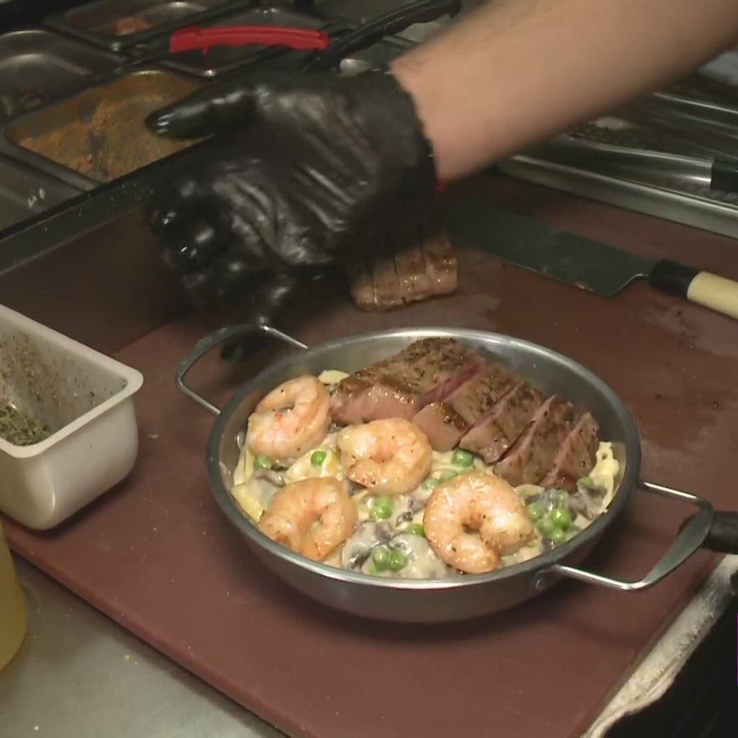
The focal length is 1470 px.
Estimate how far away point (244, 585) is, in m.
0.734
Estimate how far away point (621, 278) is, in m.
0.930
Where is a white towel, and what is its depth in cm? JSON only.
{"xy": [719, 581], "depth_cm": 73.3}
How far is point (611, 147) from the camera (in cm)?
103.5
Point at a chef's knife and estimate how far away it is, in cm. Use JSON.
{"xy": [631, 267], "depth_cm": 93.9}
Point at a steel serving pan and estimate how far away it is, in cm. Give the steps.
Position in the image: (448, 588)
Edges: (208, 443), (708, 525)
Apparent size = √((708 − 208)² + (525 − 443)²) = 507 px
True size ≈ 23.9 cm
Distance = focal length × true size ÷ apparent size = 1470 × 23.9 ÷ 507 = 69.3 cm
